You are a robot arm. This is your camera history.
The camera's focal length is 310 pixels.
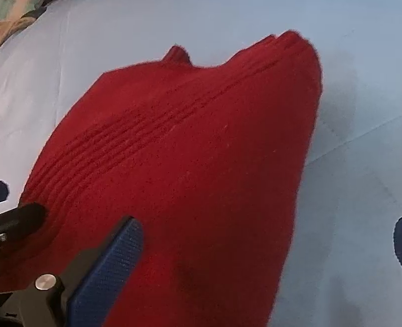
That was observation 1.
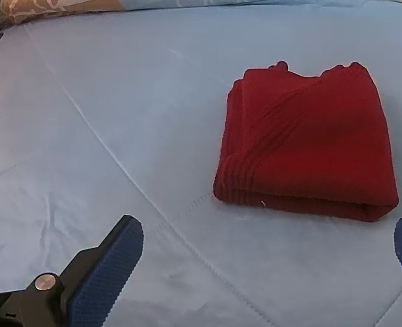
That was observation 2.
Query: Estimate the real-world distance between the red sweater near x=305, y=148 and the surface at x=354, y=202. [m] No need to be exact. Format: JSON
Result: {"answer_m": 0.09}
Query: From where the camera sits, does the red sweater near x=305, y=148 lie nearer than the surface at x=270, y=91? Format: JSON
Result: {"answer": true}
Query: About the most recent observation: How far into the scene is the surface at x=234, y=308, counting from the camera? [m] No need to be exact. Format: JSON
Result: {"answer_m": 0.28}
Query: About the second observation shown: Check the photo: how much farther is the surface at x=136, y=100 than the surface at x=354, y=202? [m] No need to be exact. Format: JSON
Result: {"answer_m": 0.22}
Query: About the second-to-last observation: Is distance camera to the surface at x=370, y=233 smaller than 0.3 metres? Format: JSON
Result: {"answer": true}
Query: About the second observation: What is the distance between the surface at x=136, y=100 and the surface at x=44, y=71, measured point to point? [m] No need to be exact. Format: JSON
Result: {"answer_m": 0.33}
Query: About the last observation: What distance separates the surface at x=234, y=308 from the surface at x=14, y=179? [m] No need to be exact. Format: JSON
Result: {"answer_m": 0.38}
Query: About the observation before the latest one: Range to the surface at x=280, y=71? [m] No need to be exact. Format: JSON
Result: {"answer_m": 0.17}
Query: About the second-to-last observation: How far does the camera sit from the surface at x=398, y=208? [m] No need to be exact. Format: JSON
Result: {"answer_m": 0.17}
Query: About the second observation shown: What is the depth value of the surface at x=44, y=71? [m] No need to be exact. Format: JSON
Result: {"answer_m": 0.67}
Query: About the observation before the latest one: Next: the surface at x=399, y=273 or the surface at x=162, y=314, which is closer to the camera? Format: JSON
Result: {"answer": "surface at x=162, y=314"}
